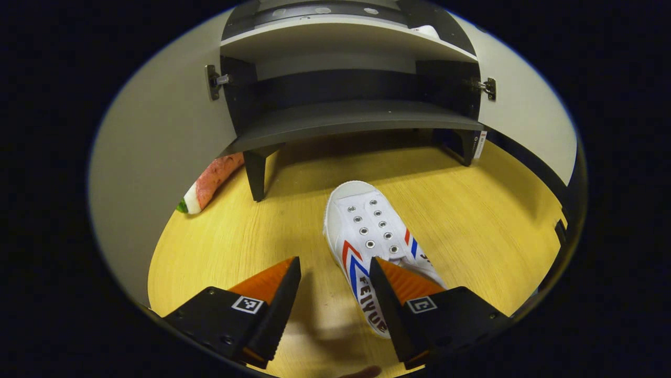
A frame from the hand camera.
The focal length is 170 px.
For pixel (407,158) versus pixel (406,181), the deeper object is pixel (407,158).
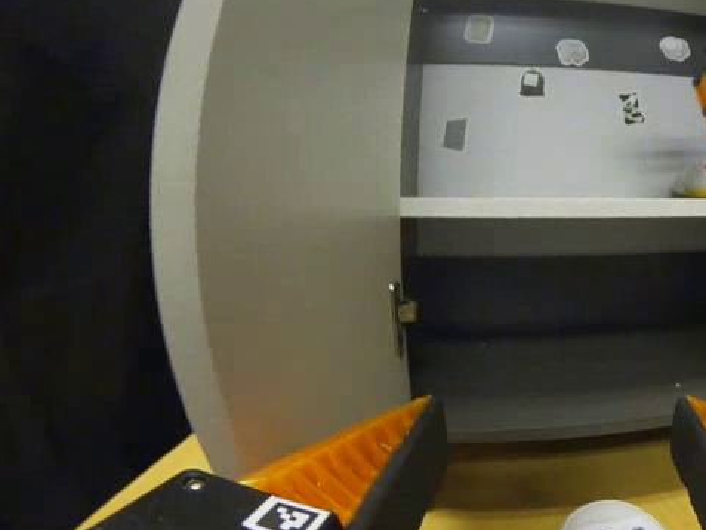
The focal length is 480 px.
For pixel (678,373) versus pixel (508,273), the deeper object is pixel (508,273).
